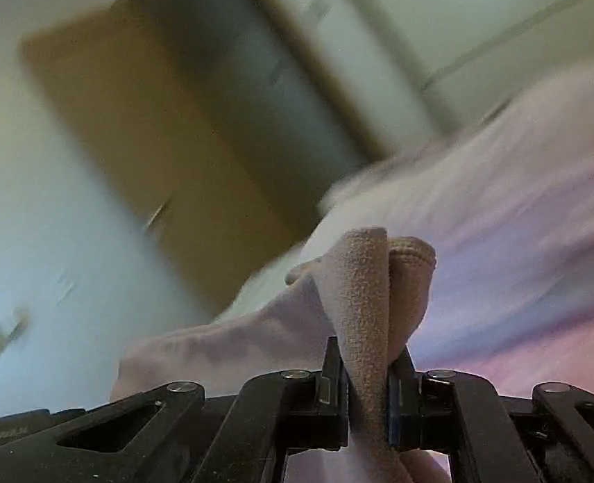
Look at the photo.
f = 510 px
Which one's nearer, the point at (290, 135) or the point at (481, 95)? the point at (481, 95)
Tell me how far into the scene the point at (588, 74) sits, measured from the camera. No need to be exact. approximately 68cm
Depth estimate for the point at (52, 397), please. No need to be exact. approximately 195cm
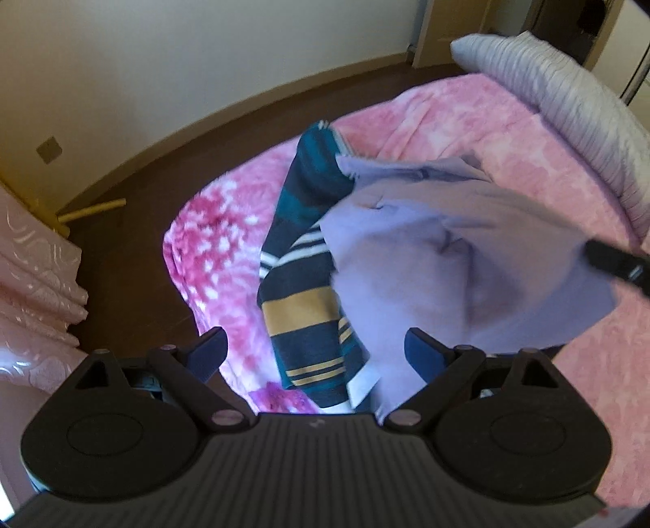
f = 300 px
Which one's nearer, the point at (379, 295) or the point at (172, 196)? the point at (379, 295)
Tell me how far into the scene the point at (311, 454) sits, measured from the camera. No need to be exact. approximately 5cm
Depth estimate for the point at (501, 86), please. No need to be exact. approximately 57cm
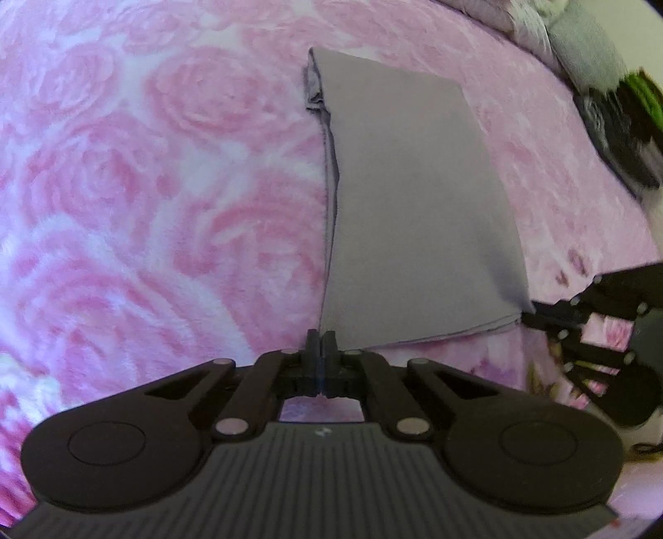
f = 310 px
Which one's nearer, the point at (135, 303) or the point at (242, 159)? the point at (135, 303)
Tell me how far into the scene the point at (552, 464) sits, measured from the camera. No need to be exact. approximately 4cm
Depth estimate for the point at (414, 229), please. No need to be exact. approximately 20cm
